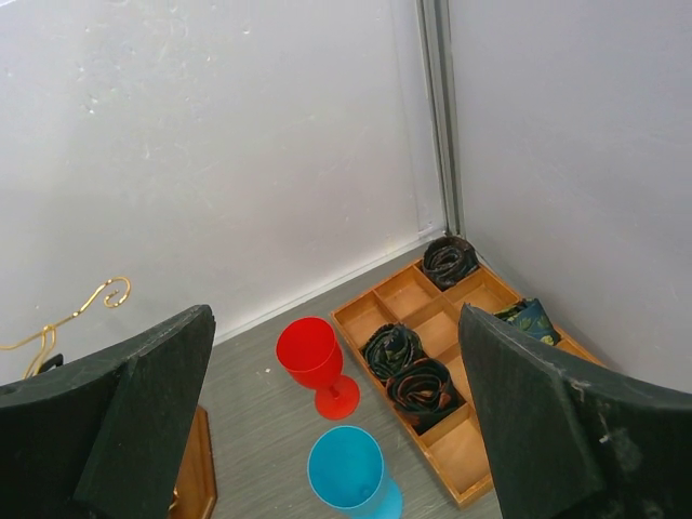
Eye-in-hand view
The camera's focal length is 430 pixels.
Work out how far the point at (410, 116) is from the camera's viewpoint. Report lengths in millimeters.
683
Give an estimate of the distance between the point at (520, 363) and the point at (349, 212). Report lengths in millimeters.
674
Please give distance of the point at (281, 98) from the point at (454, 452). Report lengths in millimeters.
542
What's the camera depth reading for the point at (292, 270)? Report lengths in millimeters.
801
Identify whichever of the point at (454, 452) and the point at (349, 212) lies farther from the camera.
point at (349, 212)
